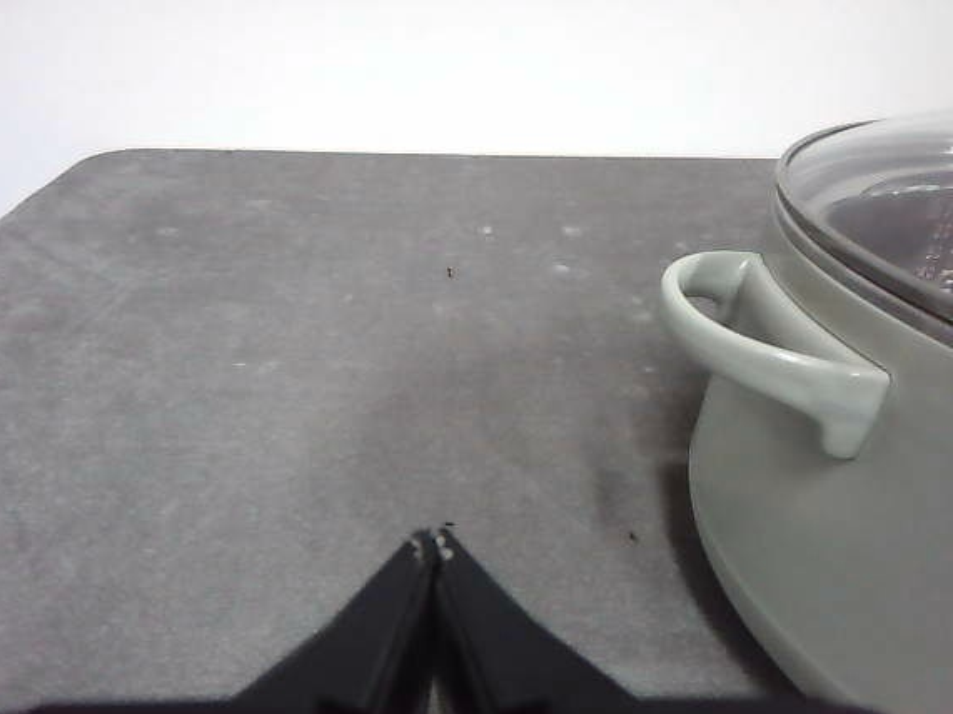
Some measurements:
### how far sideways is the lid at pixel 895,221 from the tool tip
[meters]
right by 0.173 meters

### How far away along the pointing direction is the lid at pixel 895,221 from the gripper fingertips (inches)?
approx. 6.9 inches

